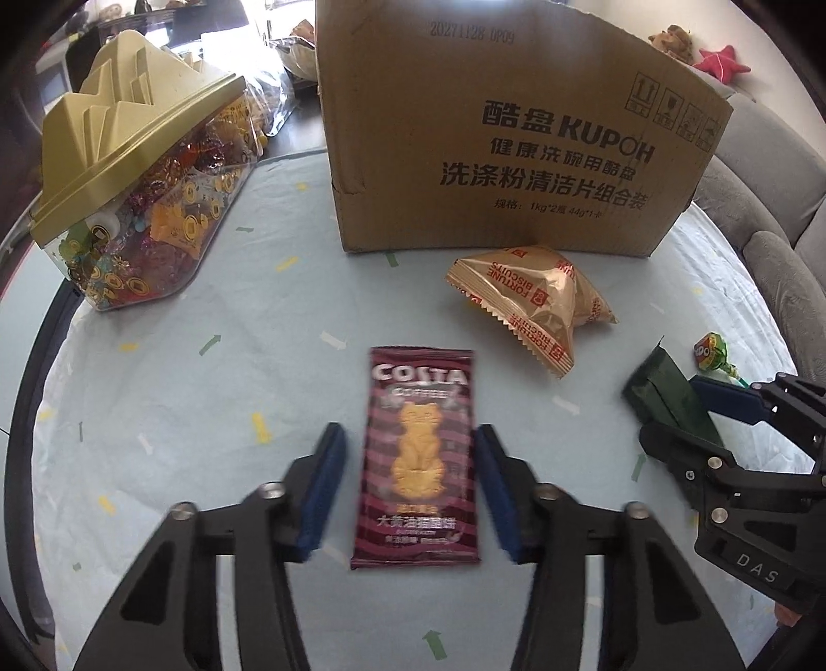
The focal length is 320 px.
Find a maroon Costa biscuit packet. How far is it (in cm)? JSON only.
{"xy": [417, 506], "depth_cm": 10.2}
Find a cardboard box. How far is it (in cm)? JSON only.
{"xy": [477, 122], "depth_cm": 10.7}
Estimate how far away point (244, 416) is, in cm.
12.5
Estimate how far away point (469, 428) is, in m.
0.121
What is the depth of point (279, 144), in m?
0.281
